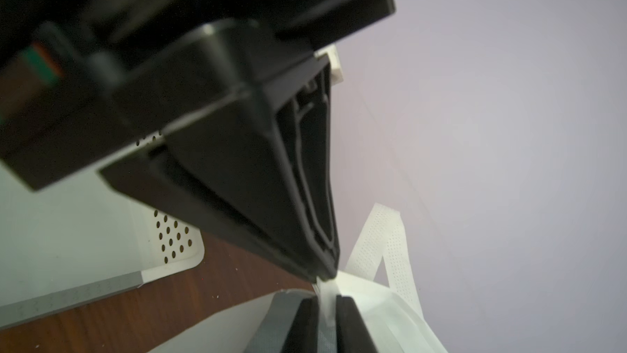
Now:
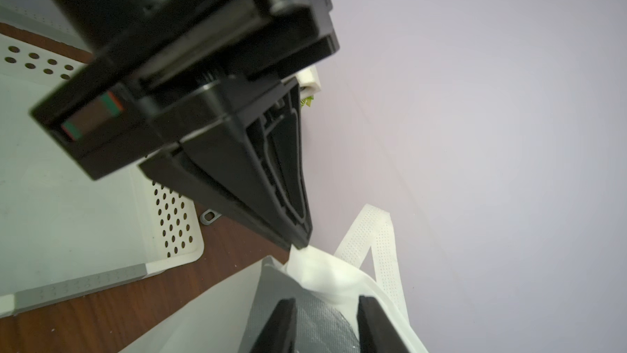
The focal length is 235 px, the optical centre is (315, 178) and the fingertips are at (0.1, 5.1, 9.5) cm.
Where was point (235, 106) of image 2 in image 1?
[258, 73]
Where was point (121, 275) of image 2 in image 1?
[113, 285]
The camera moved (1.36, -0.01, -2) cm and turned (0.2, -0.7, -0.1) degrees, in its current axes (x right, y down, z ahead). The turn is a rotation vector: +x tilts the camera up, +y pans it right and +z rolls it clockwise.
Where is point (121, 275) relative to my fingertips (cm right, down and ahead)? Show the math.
Match in image 1: (113, 285)
Lens distortion: small, but non-square pixels can throw off triangulation
Depth by eye: about 23.2 cm
Right of the camera: about -19.4 cm
Down from the camera: about 9.0 cm
From the fingertips = (right, down, depth) - fingertips = (-19.4, 9.0, 23.2) - (0.1, 5.1, 9.5) = (-19.5, 3.9, 13.7) cm
If I closed now, would that point be between the fingertips? no
